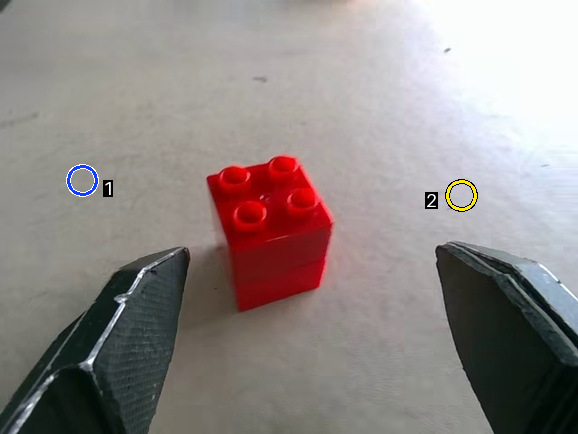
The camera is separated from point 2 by 15.7 cm.
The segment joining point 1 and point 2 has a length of 16.9 cm.
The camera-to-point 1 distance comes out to 15.8 cm.
